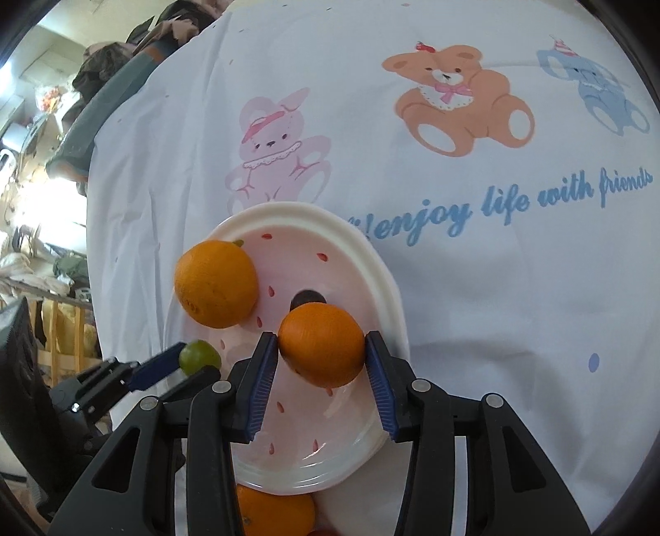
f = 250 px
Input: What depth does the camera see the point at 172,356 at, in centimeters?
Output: Looks like 15.6 cm.
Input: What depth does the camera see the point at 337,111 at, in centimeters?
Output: Looks like 17.7 cm.
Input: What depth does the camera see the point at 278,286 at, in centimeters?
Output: Looks like 17.7 cm.
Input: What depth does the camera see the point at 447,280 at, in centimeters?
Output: Looks like 11.9 cm.
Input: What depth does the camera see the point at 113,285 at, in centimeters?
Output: Looks like 27.4 cm.
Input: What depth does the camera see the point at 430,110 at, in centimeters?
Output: Looks like 13.8 cm.
